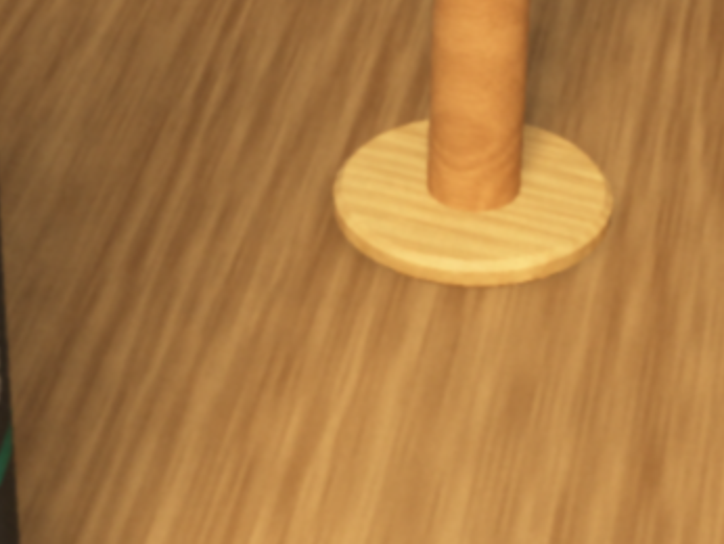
Find how much deeper pixel x=534, y=68 is than pixel x=549, y=463 in this image. [inches] Format: JSON -> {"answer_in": 5.6}
Estimate depth: pixel x=19, y=197. [inches] Format: JSON -> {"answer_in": 29.1}
Could you estimate how far pixel x=427, y=201 is from the camera? [inches] Format: JSON -> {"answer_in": 28.6}
Q: distance between pixel x=515, y=17 and pixel x=549, y=463? [inches] Format: JSON -> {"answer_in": 4.4}
What depth would a depth sensor at the camera report for pixel x=507, y=490? [inches] Format: JSON -> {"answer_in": 25.4}
